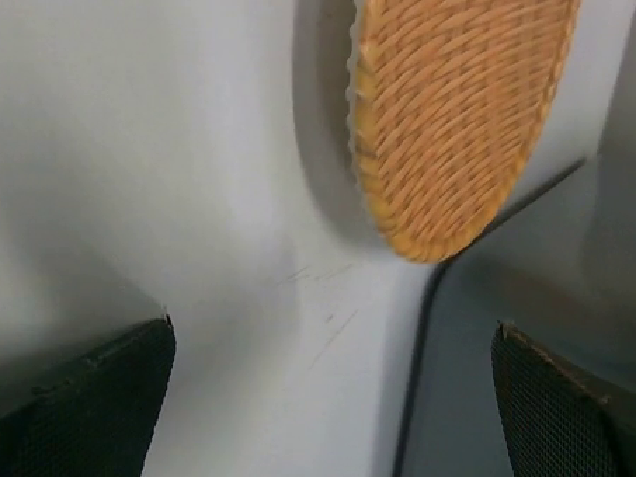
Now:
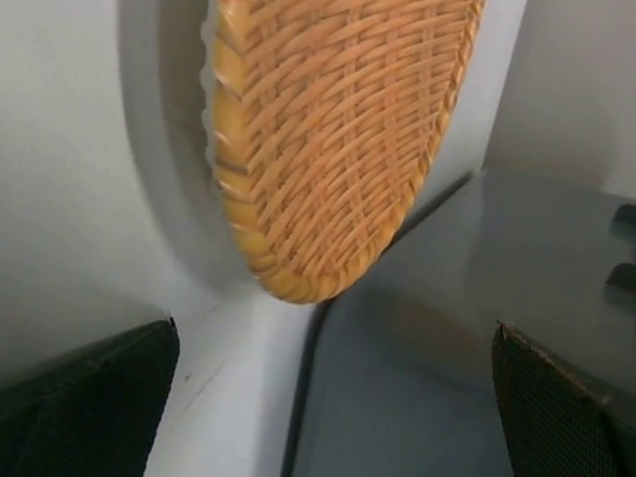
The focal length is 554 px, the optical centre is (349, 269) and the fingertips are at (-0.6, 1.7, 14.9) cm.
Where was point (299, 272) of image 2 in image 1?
[415, 237]
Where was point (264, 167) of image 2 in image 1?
[388, 153]
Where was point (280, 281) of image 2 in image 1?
[399, 241]
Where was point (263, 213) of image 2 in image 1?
[387, 188]
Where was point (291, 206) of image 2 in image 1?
[408, 184]
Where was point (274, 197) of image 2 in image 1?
[395, 176]
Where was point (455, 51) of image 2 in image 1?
[553, 49]
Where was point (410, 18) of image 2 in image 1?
[508, 26]
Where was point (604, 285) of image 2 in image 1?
out of view
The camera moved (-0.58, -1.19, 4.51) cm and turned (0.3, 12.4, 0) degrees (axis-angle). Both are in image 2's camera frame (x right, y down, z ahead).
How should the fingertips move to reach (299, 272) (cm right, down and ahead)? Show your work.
Same point in image 1: (415, 237)
Lens distortion: small
Corrected for the turn = (415, 237) rotated by (-0.3, -12.4, 0) degrees = (295, 240)
Disparity in y = 240 - 272 = -32 px
Pixels from centre = 240 - 269 = -29 px
Depth = (focal length × move down - pixels from centre × move ahead) / disparity = (554 × (-1.19) - (-29) × 4.51) / (-32) = (-659.26 - (-130.79)) / (-32) = -528.47 / (-32) = 16.5 cm
Right of the camera = (x - centre x) × depth / focal length = (299 - 349) × 16.5 / 554 = -1.5 cm
Down from the camera = (y - centre y) × depth / focal length = (272 - 269) × 16.5 / 554 = 0.1 cm
From the fingertips = (right, down, depth) - fingertips = (-1.5, 0.1, 16.5) - (-0.6, 1.7, 14.9) = (-0.9, -1.6, 1.6) cm
Is that point where the fingertips would close? no
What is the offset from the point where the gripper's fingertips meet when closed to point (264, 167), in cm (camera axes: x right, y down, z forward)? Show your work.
Same point in image 1: (388, 153)
Lens distortion: small
Corrected for the turn = (388, 153) rotated by (-0.3, -12.4, 0) degrees = (267, 155)
Disparity in y = 155 - 167 = -12 px
Pixels from centre = 155 - 269 = -114 px
Depth = (focal length × move down - pixels from centre × move ahead) / disparity = (554 × (-1.19) - (-114) × 4.51) / (-12) = (-659.26 - (-514.14)) / (-12) = -145.12 / (-12) = 12.1 cm
Right of the camera = (x - centre x) × depth / focal length = (264 - 349) × 12.1 / 554 = -1.9 cm
Down from the camera = (y - centre y) × depth / focal length = (167 - 269) × 12.1 / 554 = -2.2 cm
From the fingertips = (right, down, depth) - fingertips = (-1.9, -2.2, 12.1) - (-0.6, 1.7, 14.9) = (-1.3, -3.9, -2.8) cm
Is that point where the fingertips would close? no
